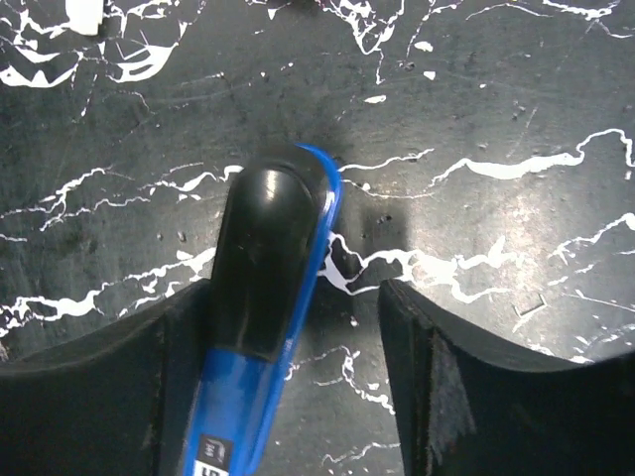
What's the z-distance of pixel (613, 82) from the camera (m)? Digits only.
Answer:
0.159
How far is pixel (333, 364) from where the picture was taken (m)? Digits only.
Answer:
0.180
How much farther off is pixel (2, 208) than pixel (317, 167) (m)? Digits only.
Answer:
0.051
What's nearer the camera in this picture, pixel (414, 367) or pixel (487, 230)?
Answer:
pixel (414, 367)
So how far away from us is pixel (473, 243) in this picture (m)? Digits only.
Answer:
0.170
